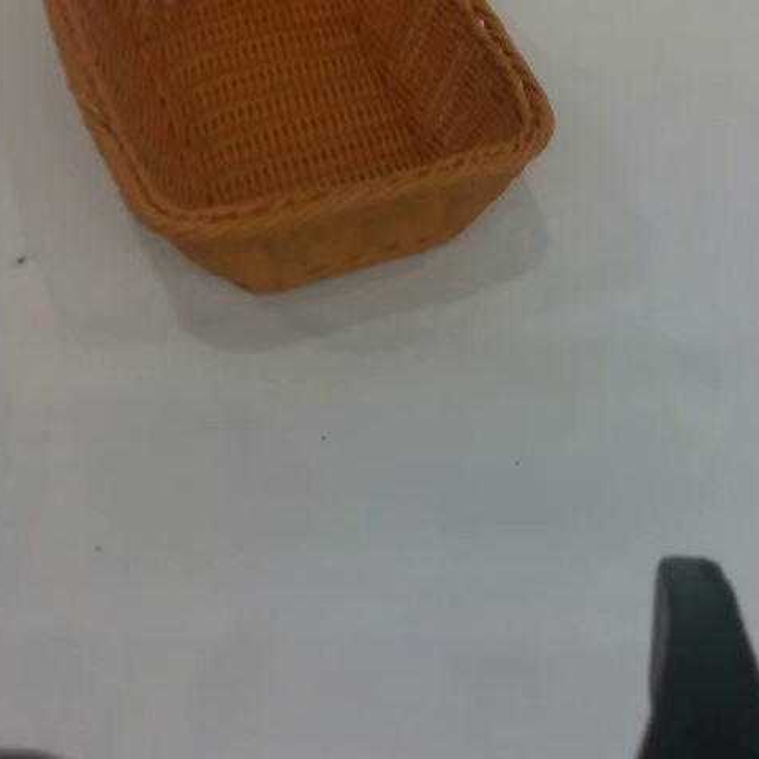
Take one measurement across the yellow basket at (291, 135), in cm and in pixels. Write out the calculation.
Actual size ≈ 20.0 cm
Opposite edges: (97, 146), (546, 146)
Size in the image = 546 − 97 = 449 px
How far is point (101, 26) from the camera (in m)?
0.492
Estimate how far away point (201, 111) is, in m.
0.555
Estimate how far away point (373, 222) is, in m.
0.447
